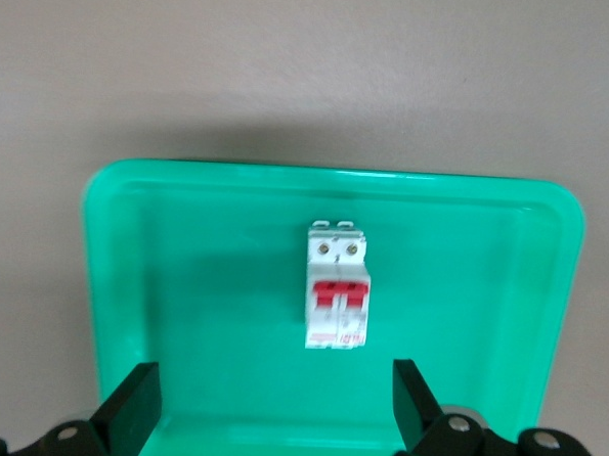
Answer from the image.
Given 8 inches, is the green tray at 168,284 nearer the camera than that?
No.
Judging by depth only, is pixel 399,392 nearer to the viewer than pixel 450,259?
Yes.
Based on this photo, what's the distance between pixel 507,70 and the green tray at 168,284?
11 inches.
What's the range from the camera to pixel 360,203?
11 inches.
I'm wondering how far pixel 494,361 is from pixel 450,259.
4 inches.
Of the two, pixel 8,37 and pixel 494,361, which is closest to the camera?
Pixel 8,37.
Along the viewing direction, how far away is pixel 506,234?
11 inches.
